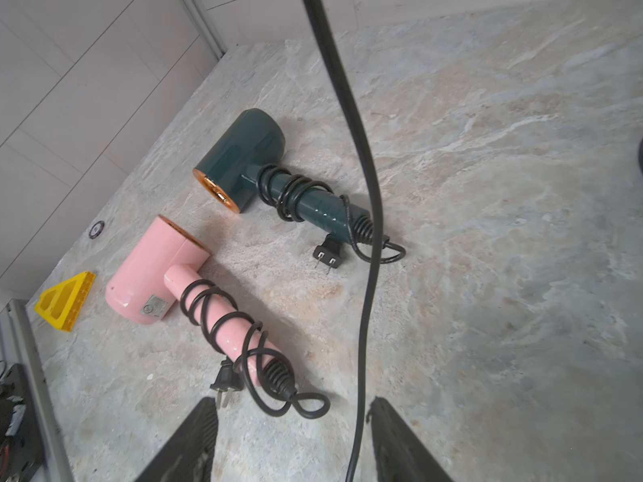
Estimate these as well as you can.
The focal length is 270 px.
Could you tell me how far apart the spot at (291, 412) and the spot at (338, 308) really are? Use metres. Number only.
0.094
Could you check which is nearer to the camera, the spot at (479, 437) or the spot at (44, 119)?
spot at (479, 437)
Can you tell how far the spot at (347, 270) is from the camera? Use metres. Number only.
0.273
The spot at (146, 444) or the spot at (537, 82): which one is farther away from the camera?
spot at (537, 82)
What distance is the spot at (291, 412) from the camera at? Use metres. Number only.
0.226
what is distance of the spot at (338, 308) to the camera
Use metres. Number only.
0.258
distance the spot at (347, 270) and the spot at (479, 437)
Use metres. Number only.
0.150
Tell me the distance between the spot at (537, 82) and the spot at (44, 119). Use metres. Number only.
0.794
